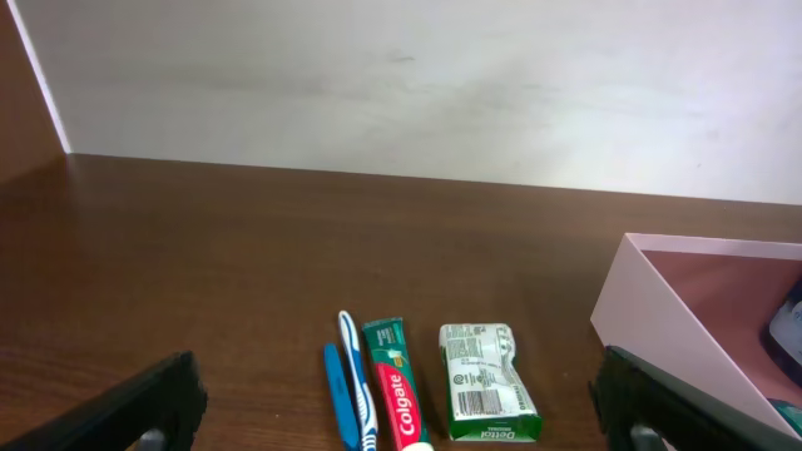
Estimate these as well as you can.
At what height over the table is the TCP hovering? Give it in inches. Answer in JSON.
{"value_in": 6.8}

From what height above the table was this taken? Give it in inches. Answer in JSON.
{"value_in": 9.8}

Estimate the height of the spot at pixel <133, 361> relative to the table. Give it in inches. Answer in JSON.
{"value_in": 0.0}

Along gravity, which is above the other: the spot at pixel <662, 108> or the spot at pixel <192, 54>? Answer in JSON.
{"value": "spot at pixel <192, 54>"}

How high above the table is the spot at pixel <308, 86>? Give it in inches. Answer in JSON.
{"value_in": 5.0}

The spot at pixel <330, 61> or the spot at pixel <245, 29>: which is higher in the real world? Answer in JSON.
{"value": "spot at pixel <245, 29>"}

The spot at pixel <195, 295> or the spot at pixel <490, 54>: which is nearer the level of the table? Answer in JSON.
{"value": "spot at pixel <195, 295>"}

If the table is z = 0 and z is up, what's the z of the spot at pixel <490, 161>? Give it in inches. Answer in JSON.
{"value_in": 1.3}

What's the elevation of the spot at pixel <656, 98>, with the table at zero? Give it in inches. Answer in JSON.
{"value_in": 5.6}

